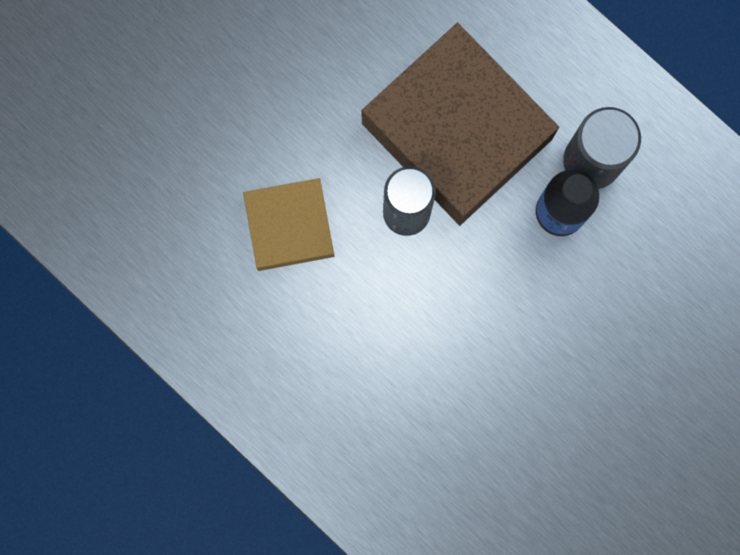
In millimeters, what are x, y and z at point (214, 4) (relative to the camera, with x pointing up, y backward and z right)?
(309, -1631, -176)

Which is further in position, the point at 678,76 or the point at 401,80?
the point at 678,76

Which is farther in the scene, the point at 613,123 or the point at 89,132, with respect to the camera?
the point at 89,132

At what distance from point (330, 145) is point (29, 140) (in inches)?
13.24

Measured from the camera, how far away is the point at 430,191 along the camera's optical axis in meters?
1.468

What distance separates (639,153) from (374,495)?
0.480 metres

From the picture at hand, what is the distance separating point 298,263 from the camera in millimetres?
1590

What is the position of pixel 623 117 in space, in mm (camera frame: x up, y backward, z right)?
(166, -1489, 262)

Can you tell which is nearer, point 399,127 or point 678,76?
point 399,127

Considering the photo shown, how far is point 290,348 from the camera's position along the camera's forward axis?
1582mm

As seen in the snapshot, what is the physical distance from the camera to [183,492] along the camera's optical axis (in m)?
2.403

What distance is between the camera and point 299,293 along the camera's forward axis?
1.590 metres

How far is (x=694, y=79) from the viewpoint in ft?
8.169

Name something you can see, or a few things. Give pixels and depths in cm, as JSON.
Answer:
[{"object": "can", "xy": [603, 145], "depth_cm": 148.6}]

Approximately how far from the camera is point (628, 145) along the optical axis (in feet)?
4.875

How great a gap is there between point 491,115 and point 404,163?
0.111m

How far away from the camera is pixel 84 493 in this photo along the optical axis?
240.2cm

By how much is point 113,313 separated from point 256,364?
0.167 meters
